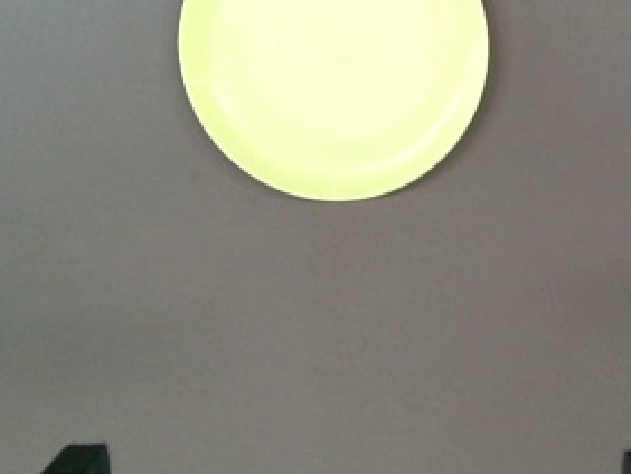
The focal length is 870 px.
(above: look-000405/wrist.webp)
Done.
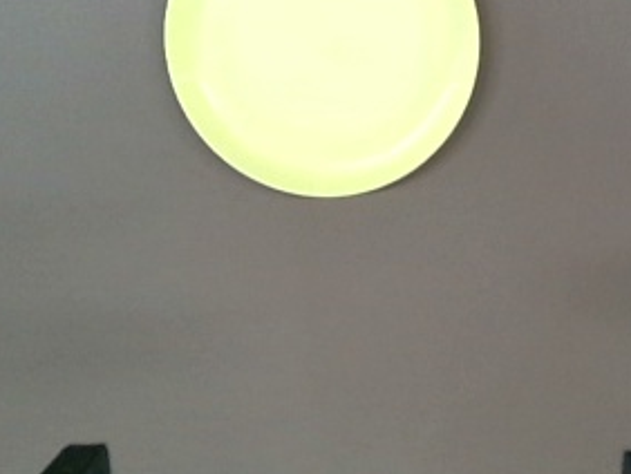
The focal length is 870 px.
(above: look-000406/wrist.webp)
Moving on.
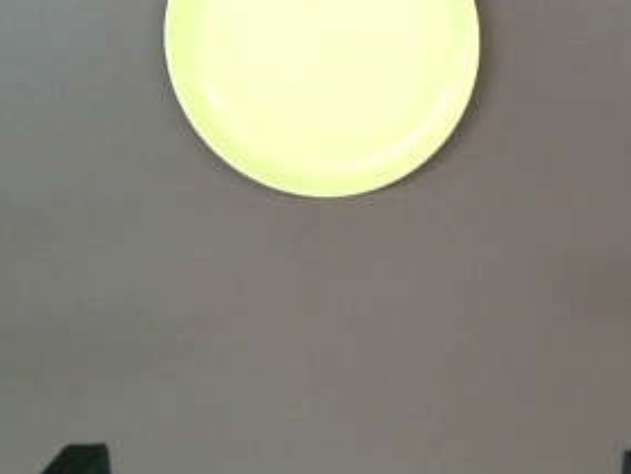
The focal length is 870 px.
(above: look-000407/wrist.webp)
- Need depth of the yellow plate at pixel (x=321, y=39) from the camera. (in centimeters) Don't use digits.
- fifty-one centimetres
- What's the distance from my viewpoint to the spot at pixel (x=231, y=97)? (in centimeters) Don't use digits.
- fifty-three centimetres
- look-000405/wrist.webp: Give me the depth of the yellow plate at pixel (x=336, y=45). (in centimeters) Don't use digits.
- fifty-two centimetres
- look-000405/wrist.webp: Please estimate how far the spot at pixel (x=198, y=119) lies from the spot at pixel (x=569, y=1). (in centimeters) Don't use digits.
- twenty-four centimetres
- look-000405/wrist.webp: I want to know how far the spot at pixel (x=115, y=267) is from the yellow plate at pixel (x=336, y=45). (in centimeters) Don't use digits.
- twenty-one centimetres
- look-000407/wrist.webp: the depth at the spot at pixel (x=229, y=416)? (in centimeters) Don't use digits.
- sixty-one centimetres
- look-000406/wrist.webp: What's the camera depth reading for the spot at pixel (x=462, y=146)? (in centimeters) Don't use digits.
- fifty-three centimetres
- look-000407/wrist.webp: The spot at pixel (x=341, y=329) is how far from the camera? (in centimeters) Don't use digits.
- fifty-seven centimetres
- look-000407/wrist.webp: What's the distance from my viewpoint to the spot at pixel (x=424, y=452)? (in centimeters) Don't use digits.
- fifty-nine centimetres
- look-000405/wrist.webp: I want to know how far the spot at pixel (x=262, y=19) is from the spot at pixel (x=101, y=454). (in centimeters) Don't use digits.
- forty centimetres
